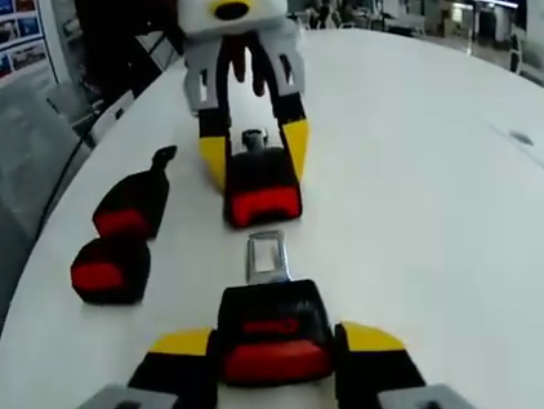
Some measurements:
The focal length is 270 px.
The range from the camera to pixel 68,40 is 152.3 cm.
Out of pixel 424,132 and pixel 338,183, closest to the camera is pixel 338,183.
Measured from the camera, pixel 464,285 is 12.6 cm away.
The z-distance from the camera to pixel 277,287 is 12.1 cm.
Pixel 371,160 lies at roughly 23.4 cm from the camera.
Pixel 261,323 lies at roughly 10.5 cm from the camera.
The distance from pixel 424,132 to pixel 261,323 is 27.6 cm.
